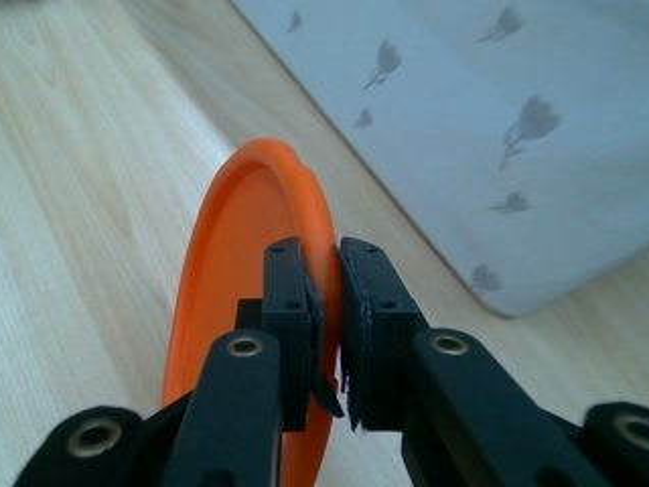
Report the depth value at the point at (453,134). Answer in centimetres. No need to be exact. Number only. 25
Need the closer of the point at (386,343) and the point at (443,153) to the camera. point at (386,343)
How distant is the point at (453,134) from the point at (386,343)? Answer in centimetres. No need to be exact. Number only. 19
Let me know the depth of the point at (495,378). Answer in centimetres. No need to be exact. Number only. 7
